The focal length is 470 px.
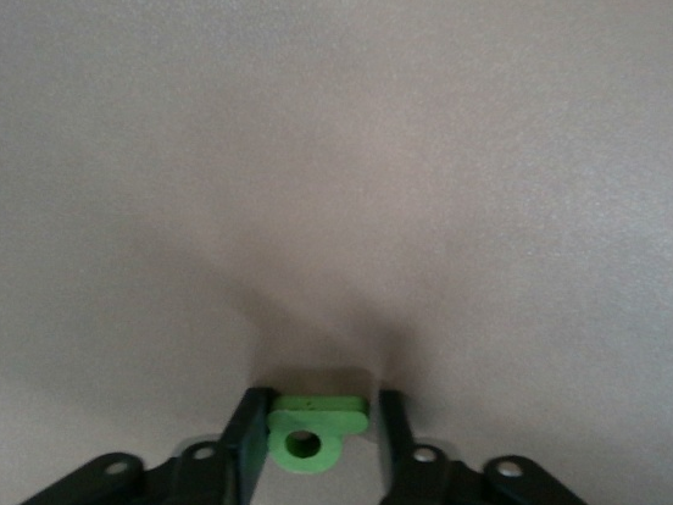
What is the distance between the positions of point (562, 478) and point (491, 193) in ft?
0.33

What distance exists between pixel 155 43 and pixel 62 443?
136 millimetres

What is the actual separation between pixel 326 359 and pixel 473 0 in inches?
4.36

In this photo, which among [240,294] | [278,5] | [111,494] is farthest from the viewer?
[240,294]

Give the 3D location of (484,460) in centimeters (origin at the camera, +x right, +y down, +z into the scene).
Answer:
(5.0, 7.0, 15.6)

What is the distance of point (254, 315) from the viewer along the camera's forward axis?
0.487ft

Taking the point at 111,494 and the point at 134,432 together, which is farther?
the point at 134,432

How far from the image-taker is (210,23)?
0.420 ft

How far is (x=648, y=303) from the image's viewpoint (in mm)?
138

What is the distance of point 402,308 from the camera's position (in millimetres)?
144

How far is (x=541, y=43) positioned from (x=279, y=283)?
0.326ft

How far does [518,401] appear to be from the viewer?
0.490 ft

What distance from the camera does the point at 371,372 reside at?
0.15 meters

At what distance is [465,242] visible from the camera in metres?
0.14

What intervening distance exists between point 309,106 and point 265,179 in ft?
0.08

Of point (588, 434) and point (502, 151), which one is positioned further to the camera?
point (588, 434)

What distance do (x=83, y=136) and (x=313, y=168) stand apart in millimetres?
67

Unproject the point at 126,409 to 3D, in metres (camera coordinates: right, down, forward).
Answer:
(-0.071, 0.053, 0.160)

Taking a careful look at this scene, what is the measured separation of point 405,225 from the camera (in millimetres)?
138

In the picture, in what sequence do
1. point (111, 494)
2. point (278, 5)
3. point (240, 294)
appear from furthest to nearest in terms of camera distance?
1. point (240, 294)
2. point (278, 5)
3. point (111, 494)

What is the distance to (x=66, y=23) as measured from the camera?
131mm

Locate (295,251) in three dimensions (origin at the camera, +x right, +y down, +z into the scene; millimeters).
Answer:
(-12, 0, 142)

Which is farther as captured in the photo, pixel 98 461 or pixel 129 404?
pixel 129 404
